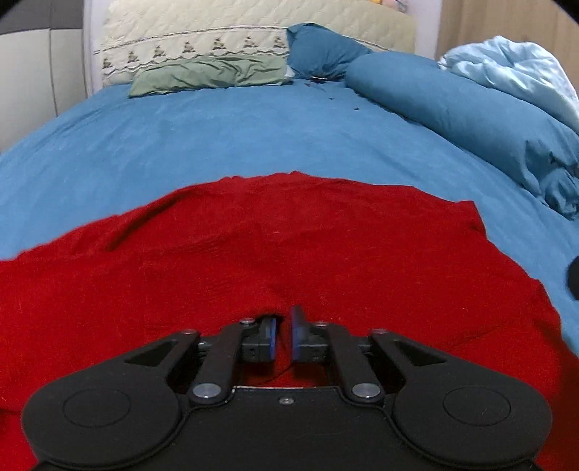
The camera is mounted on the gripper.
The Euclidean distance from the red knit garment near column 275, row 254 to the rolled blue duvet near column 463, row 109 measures 55.4 cm.
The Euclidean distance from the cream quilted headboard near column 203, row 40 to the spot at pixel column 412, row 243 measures 141.6 cm.
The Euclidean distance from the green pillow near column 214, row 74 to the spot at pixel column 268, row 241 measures 93.6 cm.
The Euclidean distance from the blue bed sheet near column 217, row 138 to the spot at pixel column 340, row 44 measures 114.3 cm.
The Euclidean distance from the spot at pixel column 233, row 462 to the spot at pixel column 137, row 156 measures 39.3 cm.
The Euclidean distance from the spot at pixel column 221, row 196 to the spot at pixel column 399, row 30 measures 171.6 cm.
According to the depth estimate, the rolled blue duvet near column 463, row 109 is 43.5 cm from the camera.
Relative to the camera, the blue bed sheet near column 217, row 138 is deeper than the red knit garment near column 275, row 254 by 19.7 cm.
